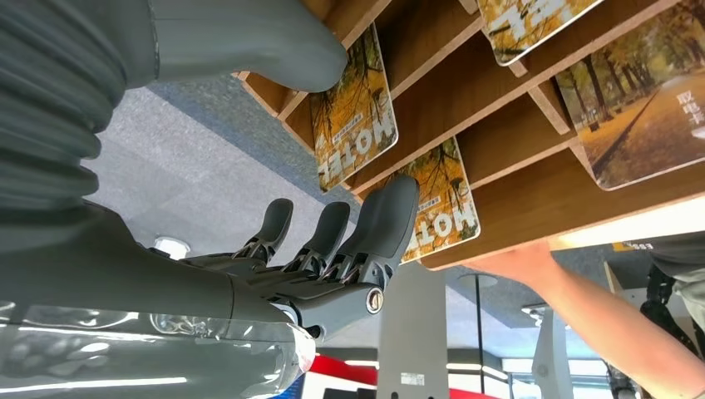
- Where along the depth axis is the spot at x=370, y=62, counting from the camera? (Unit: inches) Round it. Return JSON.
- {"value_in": 6}
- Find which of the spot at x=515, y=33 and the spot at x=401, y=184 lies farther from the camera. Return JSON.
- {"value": "spot at x=401, y=184"}
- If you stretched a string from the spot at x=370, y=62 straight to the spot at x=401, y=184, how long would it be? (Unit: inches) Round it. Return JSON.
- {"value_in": 2}
